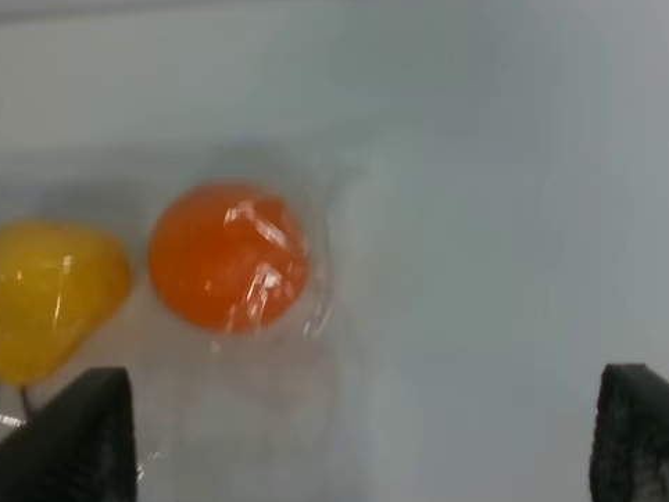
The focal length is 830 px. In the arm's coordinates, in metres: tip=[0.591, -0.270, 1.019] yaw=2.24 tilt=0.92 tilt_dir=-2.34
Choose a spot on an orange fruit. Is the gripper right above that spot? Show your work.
Orange fruit: at (226, 257)
Spot straight below the gripper: below the image
Error right in the image ~ -0.091 m
Error up in the image ~ 0.142 m
Image right, in the arm's axes = (cos(yaw), sin(yaw)) = (cos(2.24), sin(2.24)) = (-0.620, 0.784)
Image up, in the arm's axes = (-sin(yaw), cos(yaw)) = (-0.784, -0.620)
Move = error right * image right + error up * image up = -0.091 * (-0.620, 0.784) + 0.142 * (-0.784, -0.620) = (-0.055, -0.159) m
Target = tip + move = (0.591, -0.270) + (-0.055, -0.159) = (0.536, -0.429) m
Distance to move = sqrt((-0.055)**2 + (-0.159)**2) = 0.168 m
Lined up (within 0.02 m)? 0.168 >= 0.02, so no
